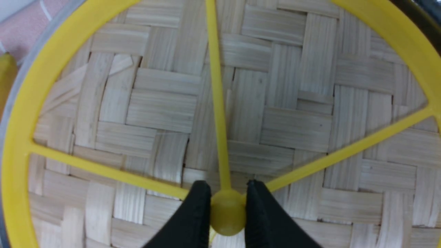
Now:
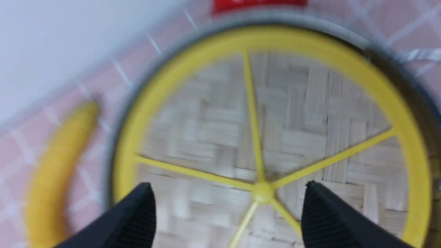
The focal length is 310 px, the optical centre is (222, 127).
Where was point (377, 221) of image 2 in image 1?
[400, 244]
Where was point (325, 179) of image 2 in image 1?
[327, 185]
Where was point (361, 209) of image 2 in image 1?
[377, 229]
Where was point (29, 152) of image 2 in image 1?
out of view
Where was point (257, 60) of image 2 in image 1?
out of view
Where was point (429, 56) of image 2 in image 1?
out of view
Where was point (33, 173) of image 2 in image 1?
out of view
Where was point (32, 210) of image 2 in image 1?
out of view
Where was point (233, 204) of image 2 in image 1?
hidden
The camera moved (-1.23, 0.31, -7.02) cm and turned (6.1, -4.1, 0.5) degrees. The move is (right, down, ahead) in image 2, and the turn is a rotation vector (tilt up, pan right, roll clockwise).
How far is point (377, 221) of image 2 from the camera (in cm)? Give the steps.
In image 1: (400, 244)
Lens distortion: small
With the camera's turn undone = (400, 244) rotated by (-6.1, 4.1, -0.5) degrees = (442, 288)
Parallax in y = 288 - 221 = 67 px
Pixels from centre = 288 - 127 = 161 px
Depth = (focal length × move down - pixels from centre × move ahead) / parallax = (310 × 0.31 - 161 × (-7.02)) / 67 = (96.1 - (-1130.22)) / 67 = 1226.32 / 67 = 18.3 cm
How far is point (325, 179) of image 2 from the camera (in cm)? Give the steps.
In image 1: (327, 185)
Lens distortion: small
With the camera's turn undone = (327, 185) rotated by (-6.1, 4.1, -0.5) degrees = (356, 221)
Parallax in y = 221 - 179 = 42 px
Pixels from centre = 221 - 127 = 94 px
Depth = (focal length × move down - pixels from centre × move ahead) / parallax = (310 × 0.31 - 94 × (-7.02)) / 42 = (96.1 - (-659.88)) / 42 = 755.98 / 42 = 18.0 cm
